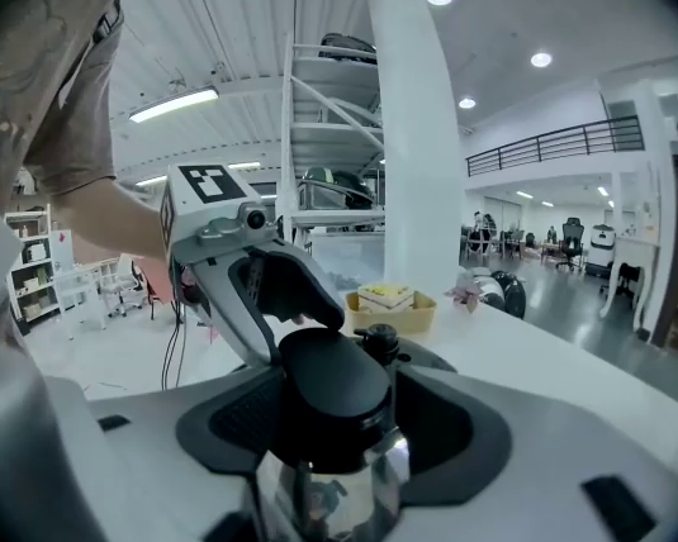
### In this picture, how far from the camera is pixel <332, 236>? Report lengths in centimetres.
Roughly 101.5 centimetres from the viewpoint.

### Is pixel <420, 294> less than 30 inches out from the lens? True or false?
True.

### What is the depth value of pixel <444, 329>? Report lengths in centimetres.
The depth is 32.6 centimetres.

